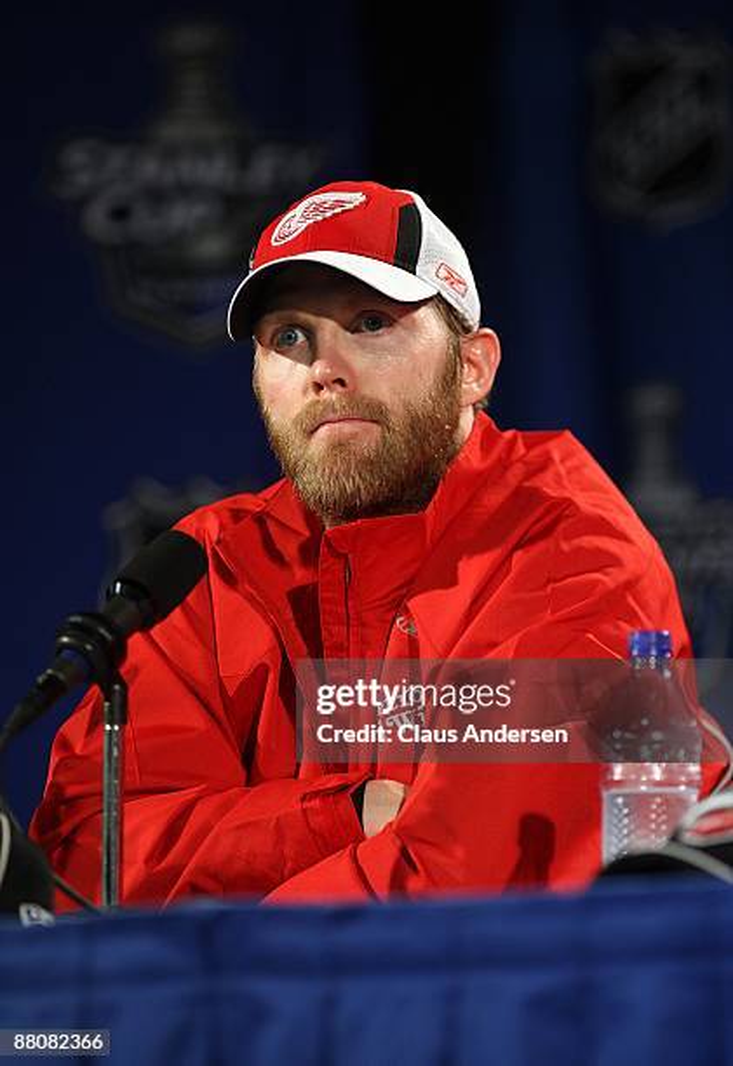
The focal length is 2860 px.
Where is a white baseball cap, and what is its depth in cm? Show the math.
Location: (363, 249)
Endpoints: (256, 246), (465, 253)
Size in pixels = sqrt((465 - 256)^2 + (253 - 246)^2) = 209 px
Actual size ≈ 18.2 cm
Distance = focal length * actual size / size in pixels = 2860 * 18.2 / 209 = 249.1 cm
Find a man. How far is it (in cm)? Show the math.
Location: (363, 591)
Endpoints: (284, 899), (457, 241)
Size in pixels = sqrt((457 - 284)^2 + (899 - 241)^2) = 680 px
Actual size ≈ 58.7 cm
Distance = focal length * actual size / size in pixels = 2860 * 58.7 / 680 = 246.9 cm
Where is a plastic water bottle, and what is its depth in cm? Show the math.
Location: (665, 751)
Endpoints: (639, 850), (664, 629)
Size in pixels = sqrt((664 - 639)^2 + (850 - 629)^2) = 222 px
Actual size ≈ 18.5 cm
Distance = focal length * actual size / size in pixels = 2860 * 18.5 / 222 = 238.3 cm
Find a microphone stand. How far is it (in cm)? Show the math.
Location: (112, 688)
Endpoints: (94, 612), (119, 904)
Size in pixels = sqrt((119 - 94)^2 + (904 - 612)^2) = 293 px
Actual size ≈ 21.0 cm
Distance = focal length * actual size / size in pixels = 2860 * 21.0 / 293 = 205.0 cm
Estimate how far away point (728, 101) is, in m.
3.664
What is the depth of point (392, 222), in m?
2.514
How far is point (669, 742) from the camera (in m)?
2.421
